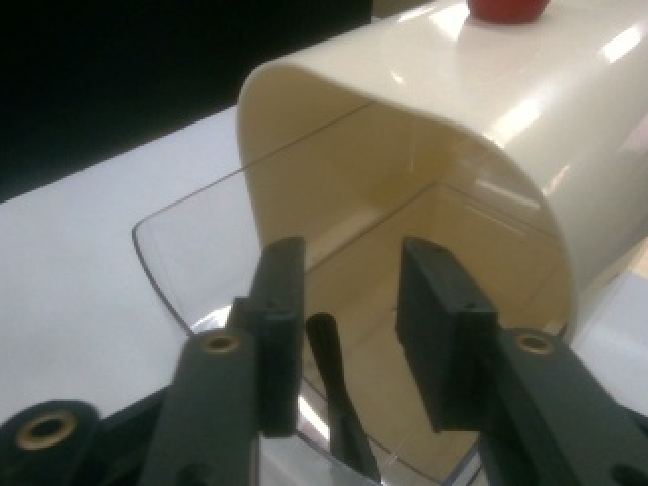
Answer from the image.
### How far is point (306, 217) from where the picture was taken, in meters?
0.211 meters

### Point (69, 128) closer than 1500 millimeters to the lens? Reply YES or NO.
YES

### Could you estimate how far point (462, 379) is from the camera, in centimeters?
7.8 centimeters

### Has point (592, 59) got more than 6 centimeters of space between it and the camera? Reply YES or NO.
YES

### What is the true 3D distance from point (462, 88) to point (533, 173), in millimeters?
38 millimeters

